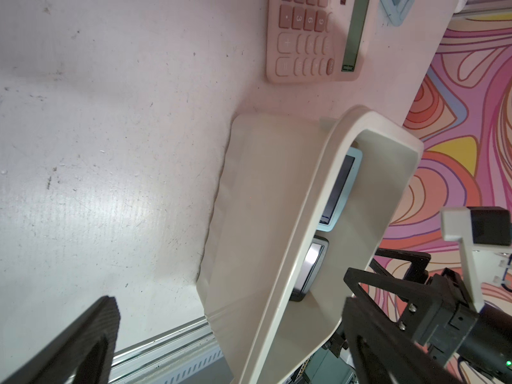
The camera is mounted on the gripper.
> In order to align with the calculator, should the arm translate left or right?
Right
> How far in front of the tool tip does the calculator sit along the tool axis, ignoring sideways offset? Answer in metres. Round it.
About 0.24 m
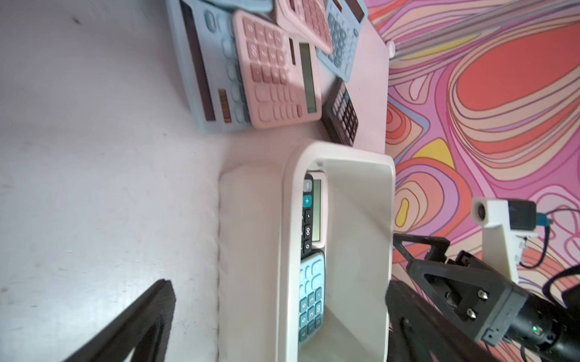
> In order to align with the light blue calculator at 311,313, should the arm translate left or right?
Right
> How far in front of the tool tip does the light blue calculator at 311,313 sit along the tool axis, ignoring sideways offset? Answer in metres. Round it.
About 0.13 m
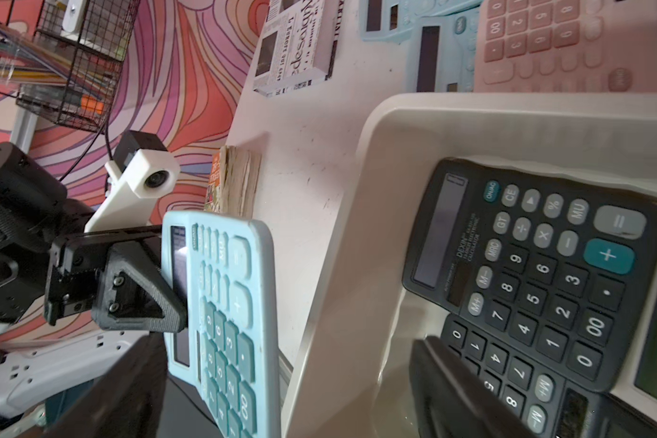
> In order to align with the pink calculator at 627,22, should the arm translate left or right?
Right
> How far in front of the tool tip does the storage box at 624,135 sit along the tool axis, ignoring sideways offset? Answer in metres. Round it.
About 0.09 m
